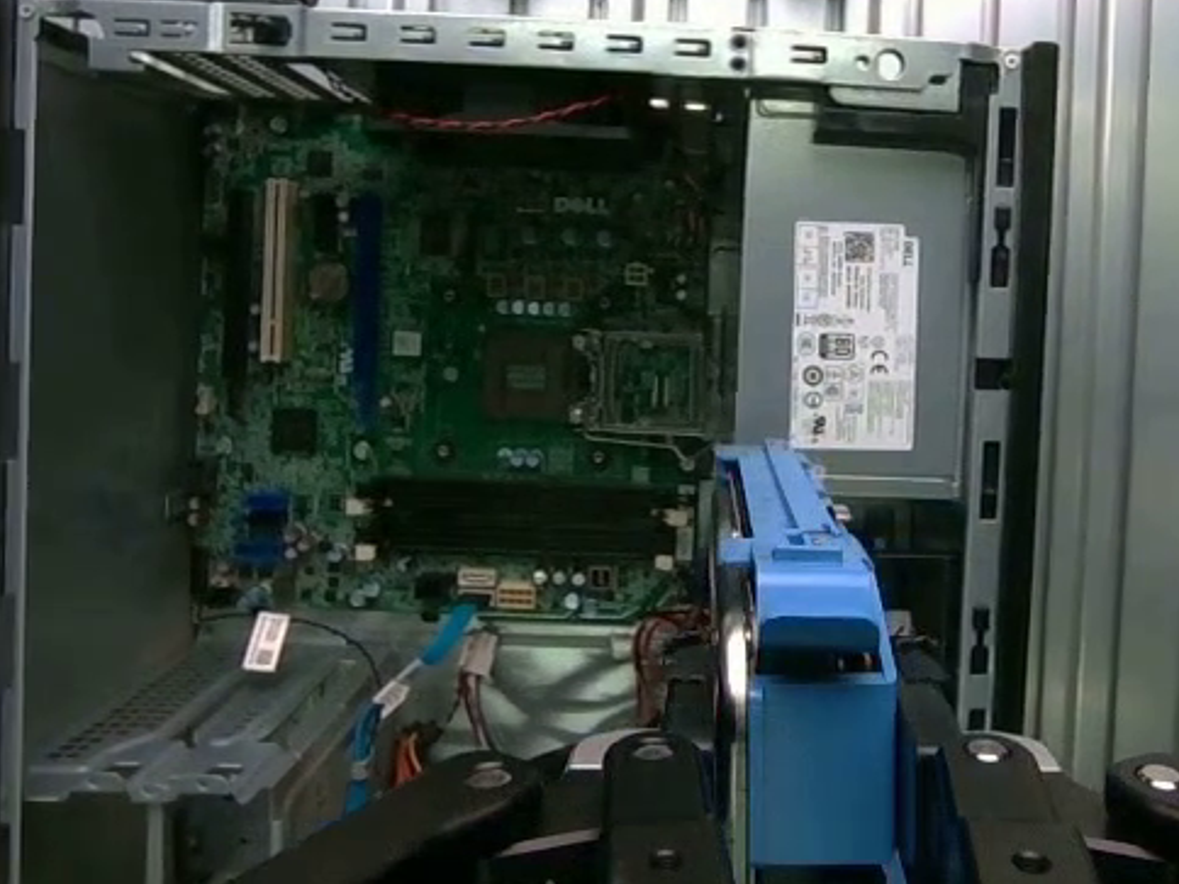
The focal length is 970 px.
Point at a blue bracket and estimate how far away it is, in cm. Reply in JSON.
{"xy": [824, 685], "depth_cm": 13.4}
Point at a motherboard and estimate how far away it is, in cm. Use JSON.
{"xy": [456, 339], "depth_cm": 46.6}
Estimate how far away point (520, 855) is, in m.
0.10
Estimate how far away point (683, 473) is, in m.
0.47
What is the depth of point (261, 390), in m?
0.46
